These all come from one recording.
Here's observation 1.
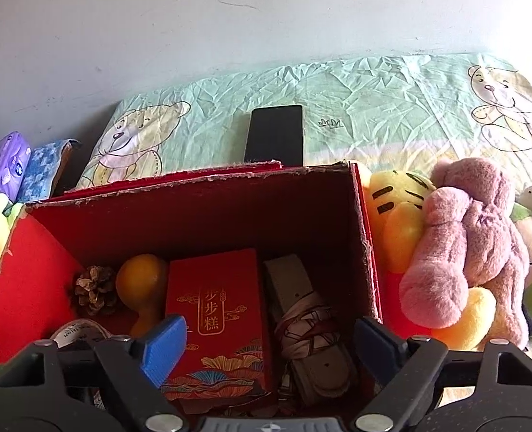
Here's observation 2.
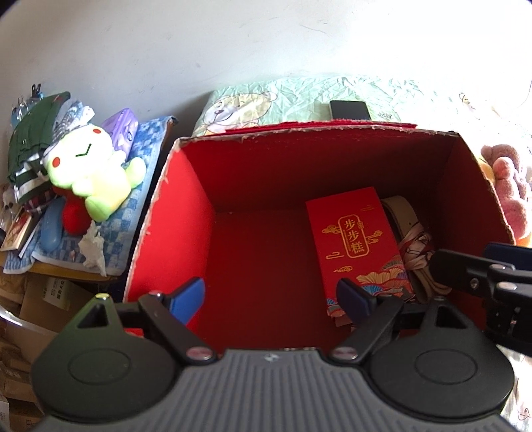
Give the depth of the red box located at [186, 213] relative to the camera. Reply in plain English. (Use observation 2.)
The depth at the red box located at [186, 213] is 24.4 centimeters.
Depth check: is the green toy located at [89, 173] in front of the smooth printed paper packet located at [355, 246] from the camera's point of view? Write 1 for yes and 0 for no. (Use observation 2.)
0
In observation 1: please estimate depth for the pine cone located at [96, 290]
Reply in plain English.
The pine cone located at [96, 290] is at a depth of 32.1 centimeters.
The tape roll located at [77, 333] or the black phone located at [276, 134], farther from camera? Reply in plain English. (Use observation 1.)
Depth comparison of the tape roll located at [77, 333] and the black phone located at [276, 134]: the farther is the black phone.
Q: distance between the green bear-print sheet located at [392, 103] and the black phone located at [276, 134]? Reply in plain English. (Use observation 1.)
The direct distance between the green bear-print sheet located at [392, 103] and the black phone located at [276, 134] works out to 18.2 centimeters.
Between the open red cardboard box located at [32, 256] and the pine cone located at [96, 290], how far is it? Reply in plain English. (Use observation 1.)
Going straight from the pine cone located at [96, 290] to the open red cardboard box located at [32, 256] covers 7.3 centimeters.
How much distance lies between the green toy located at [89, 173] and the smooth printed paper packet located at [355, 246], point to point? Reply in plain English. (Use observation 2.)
The Euclidean distance from the green toy located at [89, 173] to the smooth printed paper packet located at [355, 246] measures 41.2 centimeters.
